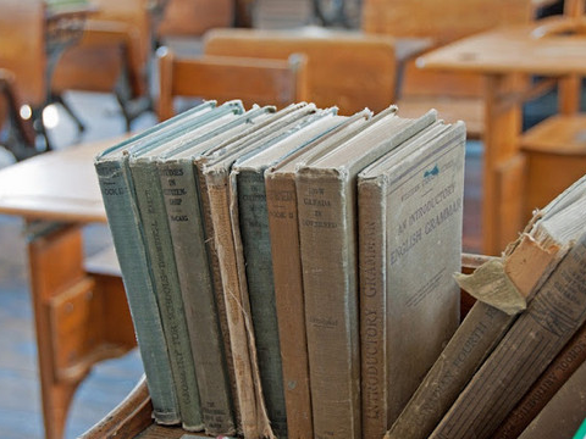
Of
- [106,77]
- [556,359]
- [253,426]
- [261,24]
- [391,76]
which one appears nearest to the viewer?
[556,359]

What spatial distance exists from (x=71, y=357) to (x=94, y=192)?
40 centimetres

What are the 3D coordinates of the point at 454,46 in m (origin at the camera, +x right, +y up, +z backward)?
(0.52, 0.55, -3.03)

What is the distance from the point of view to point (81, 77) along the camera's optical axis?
5.30m

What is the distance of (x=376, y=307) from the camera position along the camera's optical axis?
774mm

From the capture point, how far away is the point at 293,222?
0.75 m

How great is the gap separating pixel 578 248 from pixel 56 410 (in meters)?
1.73

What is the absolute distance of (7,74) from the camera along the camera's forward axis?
3.64 m

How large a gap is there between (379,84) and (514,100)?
48cm

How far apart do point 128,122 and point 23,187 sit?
306 cm

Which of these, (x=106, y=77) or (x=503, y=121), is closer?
(x=503, y=121)

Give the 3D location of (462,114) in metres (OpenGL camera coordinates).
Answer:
(0.62, 0.39, -3.46)

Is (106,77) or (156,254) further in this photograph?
(106,77)

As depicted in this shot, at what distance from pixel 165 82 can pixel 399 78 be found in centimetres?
117

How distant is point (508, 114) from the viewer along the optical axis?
3.01 meters

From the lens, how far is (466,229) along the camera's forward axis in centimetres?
388

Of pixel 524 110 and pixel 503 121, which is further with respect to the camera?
pixel 524 110

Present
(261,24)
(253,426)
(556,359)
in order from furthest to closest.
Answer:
1. (261,24)
2. (253,426)
3. (556,359)

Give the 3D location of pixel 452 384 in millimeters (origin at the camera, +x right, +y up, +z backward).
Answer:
(131, -136, -781)

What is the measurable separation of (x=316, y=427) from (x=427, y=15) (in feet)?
10.8

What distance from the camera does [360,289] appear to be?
771mm

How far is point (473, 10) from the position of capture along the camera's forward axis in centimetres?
380

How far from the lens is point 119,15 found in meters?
5.53
